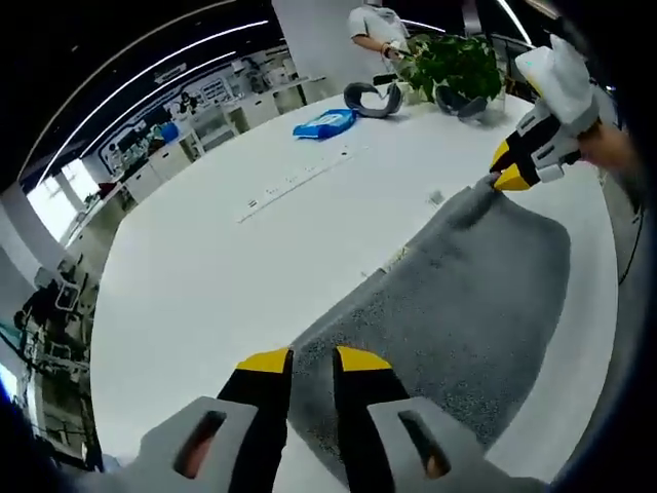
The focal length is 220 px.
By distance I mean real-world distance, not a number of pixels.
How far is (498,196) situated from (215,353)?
0.374 meters

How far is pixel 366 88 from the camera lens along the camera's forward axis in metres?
0.516

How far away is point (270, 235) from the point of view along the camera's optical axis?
11.37 inches

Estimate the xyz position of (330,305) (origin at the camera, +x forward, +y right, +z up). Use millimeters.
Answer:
(202, 9, -53)

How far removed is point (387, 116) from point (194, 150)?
2361 mm

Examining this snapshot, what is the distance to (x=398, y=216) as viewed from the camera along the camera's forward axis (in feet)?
0.838

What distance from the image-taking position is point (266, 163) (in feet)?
1.504

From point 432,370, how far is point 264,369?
12.8 centimetres

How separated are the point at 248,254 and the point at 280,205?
0.096 meters

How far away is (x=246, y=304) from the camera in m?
0.225

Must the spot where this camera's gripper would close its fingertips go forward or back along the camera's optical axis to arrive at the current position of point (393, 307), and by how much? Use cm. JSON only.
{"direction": "forward", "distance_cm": 4.9}

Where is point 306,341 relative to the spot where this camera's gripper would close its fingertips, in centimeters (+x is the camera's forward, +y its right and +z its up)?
(5.0, -1.0, -2.7)

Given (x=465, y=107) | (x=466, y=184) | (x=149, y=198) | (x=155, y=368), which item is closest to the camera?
(x=155, y=368)

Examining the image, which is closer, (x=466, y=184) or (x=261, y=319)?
(x=261, y=319)

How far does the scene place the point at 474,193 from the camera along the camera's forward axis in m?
0.205

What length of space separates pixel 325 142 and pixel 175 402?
54.8cm

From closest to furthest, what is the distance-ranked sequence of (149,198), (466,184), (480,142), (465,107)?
(466,184), (480,142), (465,107), (149,198)

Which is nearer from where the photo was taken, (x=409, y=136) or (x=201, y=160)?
(x=409, y=136)

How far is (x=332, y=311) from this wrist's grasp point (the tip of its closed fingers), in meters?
0.072

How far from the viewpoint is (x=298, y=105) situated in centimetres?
317.7

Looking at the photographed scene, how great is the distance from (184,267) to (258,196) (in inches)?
6.94

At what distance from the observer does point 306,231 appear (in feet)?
0.909

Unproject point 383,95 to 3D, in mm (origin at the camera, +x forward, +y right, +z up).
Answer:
(682, 251, 621)

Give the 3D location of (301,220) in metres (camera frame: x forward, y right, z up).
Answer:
(0.294, -0.027, 0.041)

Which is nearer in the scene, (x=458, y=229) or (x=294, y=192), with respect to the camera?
(x=458, y=229)

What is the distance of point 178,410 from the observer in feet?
0.487

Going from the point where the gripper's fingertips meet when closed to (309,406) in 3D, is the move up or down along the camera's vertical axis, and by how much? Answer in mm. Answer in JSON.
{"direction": "down", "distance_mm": 62}
